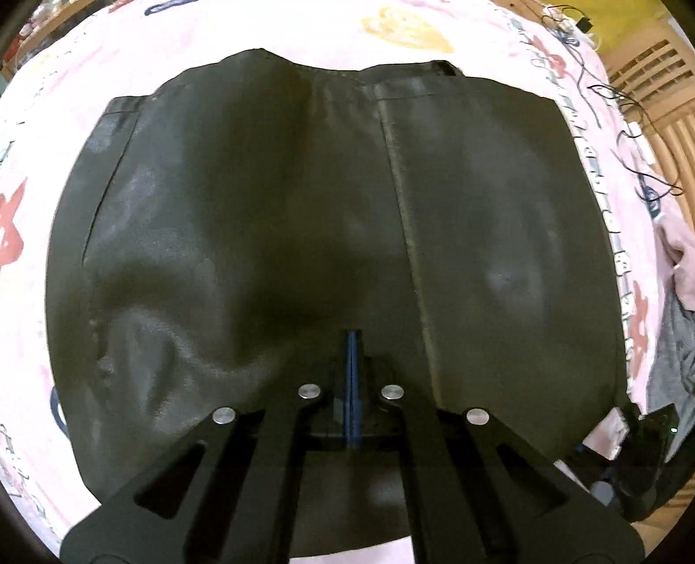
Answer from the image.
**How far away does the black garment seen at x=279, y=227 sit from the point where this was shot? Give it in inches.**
5.8 in.

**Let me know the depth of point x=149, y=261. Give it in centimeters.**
13.0 cm.

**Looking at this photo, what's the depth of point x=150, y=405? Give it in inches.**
4.5 in.

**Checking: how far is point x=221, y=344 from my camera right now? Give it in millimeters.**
127 mm.

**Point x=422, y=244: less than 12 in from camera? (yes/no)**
Yes.

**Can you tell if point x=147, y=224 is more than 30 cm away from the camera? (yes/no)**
No.

